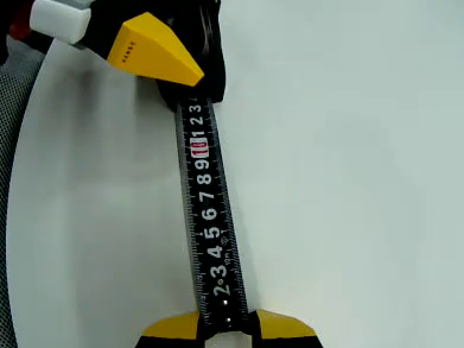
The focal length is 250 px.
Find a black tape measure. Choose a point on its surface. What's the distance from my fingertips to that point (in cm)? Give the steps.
Where the fingertips would meet: at (238, 308), depth ≈ 12.5 cm
Black tape measure: at (216, 265), depth ≈ 11.7 cm
Ahead = object depth - fingertip depth = 11.7 - 12.5 = -0.8 cm
Right of the fingertips ≈ -1.1 cm
Down from the fingertips ≈ -2.7 cm
Straight-line distance = √(ahead² + right² + down²) = √((-0.8)² + (-1.1)² + (-2.7)²) = 3.0 cm
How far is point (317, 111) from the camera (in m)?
0.159
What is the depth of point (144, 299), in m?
0.130
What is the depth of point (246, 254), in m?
0.135
